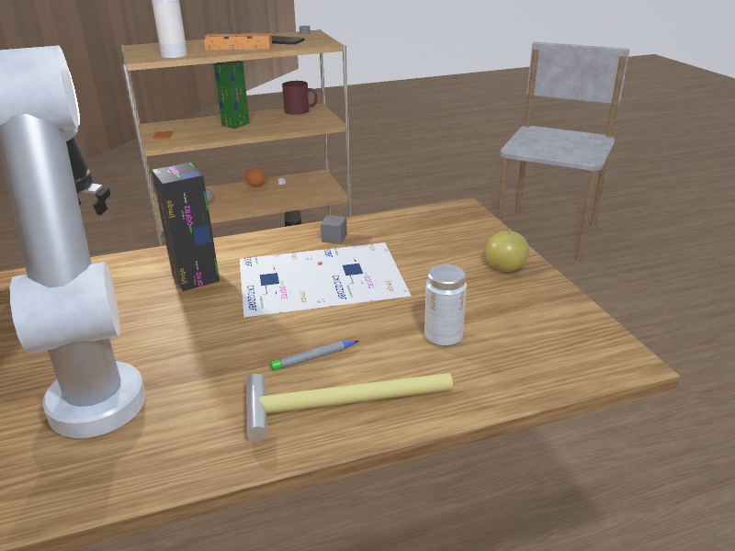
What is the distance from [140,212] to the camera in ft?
11.382

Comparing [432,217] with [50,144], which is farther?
[432,217]

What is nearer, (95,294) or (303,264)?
(95,294)

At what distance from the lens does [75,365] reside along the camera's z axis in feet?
2.768

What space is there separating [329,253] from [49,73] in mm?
651

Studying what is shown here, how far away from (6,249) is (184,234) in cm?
244.5

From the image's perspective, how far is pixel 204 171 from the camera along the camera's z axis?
13.008ft

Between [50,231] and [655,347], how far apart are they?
217.7cm

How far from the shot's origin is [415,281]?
1.209 metres

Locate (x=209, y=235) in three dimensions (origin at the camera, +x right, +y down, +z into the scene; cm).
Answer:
(-28.3, -7.2, 116.9)

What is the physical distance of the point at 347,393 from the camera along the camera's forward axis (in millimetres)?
911

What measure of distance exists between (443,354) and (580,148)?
2.154 meters

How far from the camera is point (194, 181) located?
1.109m

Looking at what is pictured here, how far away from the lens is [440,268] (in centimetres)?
100.9

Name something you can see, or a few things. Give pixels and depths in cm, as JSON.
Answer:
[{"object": "jar", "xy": [445, 305], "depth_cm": 99.1}]

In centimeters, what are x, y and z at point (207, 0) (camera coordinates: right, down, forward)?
(-119.8, -205.7, 486.2)

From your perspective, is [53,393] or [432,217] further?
[432,217]

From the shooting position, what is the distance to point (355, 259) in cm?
128.4
